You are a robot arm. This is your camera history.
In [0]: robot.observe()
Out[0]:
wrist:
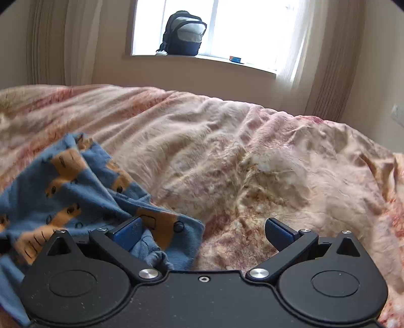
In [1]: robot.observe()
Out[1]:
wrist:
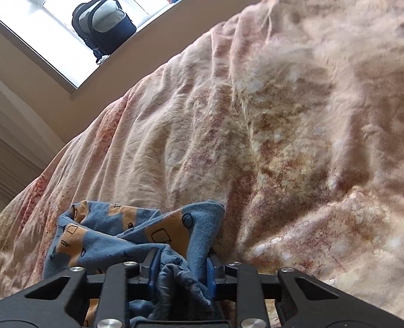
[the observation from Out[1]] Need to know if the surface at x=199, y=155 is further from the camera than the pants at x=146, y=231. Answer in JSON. {"result": true}
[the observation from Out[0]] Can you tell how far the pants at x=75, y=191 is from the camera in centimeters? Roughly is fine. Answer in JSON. {"result_cm": 15}
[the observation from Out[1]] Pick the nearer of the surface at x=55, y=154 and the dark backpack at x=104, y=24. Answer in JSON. {"result": "dark backpack at x=104, y=24"}
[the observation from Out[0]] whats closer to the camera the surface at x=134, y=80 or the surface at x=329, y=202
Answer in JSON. {"result": "surface at x=329, y=202"}
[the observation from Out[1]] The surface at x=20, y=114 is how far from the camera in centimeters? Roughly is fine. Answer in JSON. {"result_cm": 138}
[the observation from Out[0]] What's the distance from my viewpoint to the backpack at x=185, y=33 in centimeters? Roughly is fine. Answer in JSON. {"result_cm": 127}
